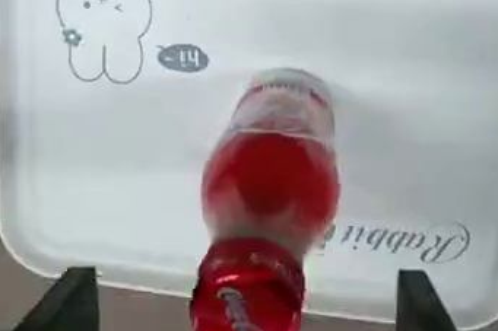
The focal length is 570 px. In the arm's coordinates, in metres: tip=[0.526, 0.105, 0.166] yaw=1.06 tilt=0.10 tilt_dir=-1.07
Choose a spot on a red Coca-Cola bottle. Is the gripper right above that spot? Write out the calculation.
Red Coca-Cola bottle: pixel (256, 207)
Where the gripper would land: (250, 281)
Offset right in the picture ~ 0.001 m
Offset up in the picture ~ 0.015 m
Picture right, in the arm's axes = (cos(yaw), sin(yaw)) = (cos(1.06), sin(1.06)) = (0.489, 0.872)
Picture up, in the arm's axes = (-sin(yaw), cos(yaw)) = (-0.872, 0.489)
Move = offset right * picture right + offset up * picture up = 0.001 * (0.489, 0.872) + 0.015 * (-0.872, 0.489) = (-0.013, 0.008) m
New position = tip + move = (0.526, 0.105) + (-0.013, 0.008) = (0.513, 0.113) m
Distance to move = sqrt((-0.013)**2 + 0.008**2) = 0.015 m
Lined up (within 0.02 m)? 0.015 < 0.02, so yes
